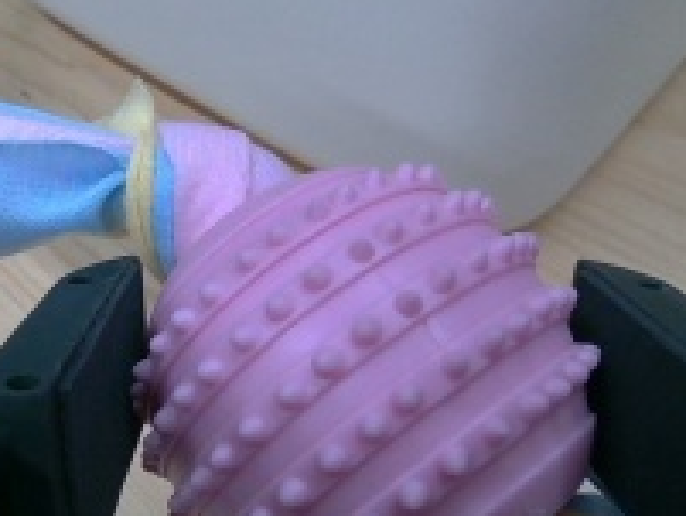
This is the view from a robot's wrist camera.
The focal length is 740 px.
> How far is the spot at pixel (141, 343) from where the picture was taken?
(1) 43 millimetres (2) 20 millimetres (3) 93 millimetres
3
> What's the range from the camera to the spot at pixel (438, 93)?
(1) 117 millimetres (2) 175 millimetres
2
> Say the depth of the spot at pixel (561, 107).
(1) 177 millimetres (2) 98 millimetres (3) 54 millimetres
1
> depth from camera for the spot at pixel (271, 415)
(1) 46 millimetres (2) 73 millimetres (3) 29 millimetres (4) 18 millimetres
2
